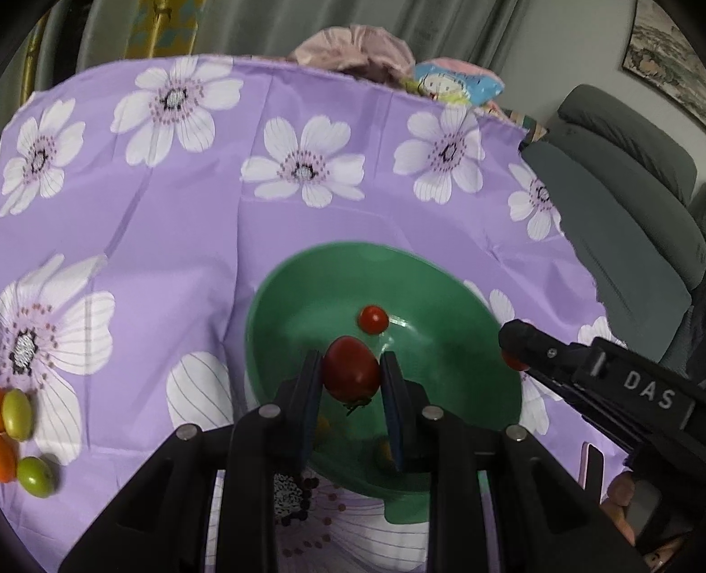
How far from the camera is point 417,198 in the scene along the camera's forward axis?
1.899 feet

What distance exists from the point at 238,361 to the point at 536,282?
0.564m

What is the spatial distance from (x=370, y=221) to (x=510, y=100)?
1161mm

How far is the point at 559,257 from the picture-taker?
46.7 cm

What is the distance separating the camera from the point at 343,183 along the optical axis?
51.7 centimetres

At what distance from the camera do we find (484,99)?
1.531ft

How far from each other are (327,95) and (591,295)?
2.119ft

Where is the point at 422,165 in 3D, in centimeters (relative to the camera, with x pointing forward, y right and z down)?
(55.6, 15.2, -26.6)

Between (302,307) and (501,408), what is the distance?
18.9 centimetres

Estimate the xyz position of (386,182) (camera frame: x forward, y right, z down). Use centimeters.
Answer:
(56.4, 7.2, -22.3)

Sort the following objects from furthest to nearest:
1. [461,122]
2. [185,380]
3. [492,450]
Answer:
[461,122] → [185,380] → [492,450]

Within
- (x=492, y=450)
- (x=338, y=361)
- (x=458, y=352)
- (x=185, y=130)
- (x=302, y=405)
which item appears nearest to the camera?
(x=492, y=450)

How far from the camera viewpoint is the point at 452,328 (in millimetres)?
257

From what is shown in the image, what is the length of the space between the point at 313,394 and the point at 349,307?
0.174 metres

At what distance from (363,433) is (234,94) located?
55.0cm

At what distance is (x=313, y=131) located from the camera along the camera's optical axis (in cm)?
48.1

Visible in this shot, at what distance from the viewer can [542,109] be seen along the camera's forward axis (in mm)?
794

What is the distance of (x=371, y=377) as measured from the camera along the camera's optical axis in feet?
0.368

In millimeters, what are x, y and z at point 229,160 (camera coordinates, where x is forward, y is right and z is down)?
(423, -221, -226)

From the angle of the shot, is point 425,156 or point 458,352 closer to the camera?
point 458,352

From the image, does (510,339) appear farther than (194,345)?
No

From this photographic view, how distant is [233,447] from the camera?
0.060 m

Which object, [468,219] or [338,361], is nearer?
[338,361]
